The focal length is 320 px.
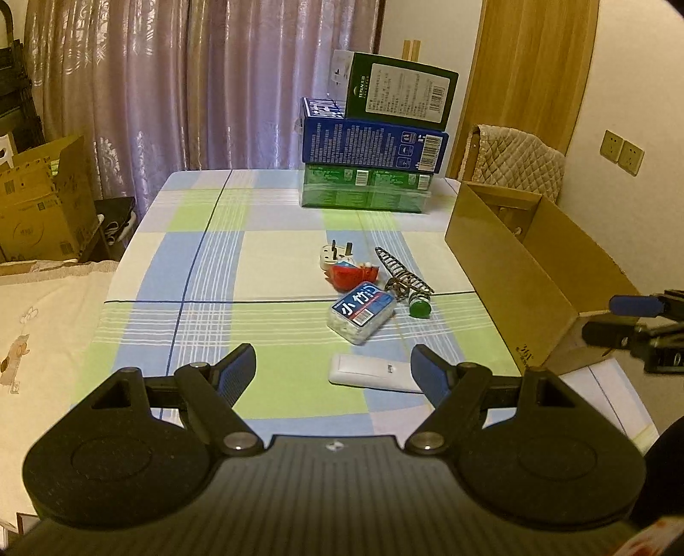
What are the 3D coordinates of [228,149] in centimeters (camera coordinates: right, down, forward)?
(-52.7, -60.6, 144.0)

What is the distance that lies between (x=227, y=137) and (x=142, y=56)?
631mm

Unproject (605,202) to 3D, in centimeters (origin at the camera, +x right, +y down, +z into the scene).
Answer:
(88.4, -22.8, 74.7)

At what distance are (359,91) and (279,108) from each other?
1.043m

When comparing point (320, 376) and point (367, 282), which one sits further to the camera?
point (367, 282)

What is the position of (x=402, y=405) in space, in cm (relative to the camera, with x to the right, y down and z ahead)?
(7.4, 14.6, 32.4)

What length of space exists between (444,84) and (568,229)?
1.181ft

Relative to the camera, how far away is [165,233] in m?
0.515

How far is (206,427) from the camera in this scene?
0.063 m

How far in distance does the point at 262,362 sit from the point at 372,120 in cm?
44.6

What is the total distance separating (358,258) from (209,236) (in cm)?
25.9

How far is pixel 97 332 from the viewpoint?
1.099ft

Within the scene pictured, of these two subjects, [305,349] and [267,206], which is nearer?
[305,349]

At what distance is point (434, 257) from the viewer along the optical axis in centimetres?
55.1

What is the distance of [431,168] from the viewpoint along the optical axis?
60.4cm

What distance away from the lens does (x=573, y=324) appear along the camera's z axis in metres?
0.278

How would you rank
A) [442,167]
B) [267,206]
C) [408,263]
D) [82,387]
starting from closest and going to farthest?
[82,387] < [408,263] < [267,206] < [442,167]

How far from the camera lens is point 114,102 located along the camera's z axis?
1.119 metres

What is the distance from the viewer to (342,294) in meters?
0.455

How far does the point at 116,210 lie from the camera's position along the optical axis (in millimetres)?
1346

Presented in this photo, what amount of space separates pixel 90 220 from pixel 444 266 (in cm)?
126.5

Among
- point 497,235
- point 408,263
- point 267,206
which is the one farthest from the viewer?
point 267,206

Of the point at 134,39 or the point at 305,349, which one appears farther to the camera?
the point at 134,39
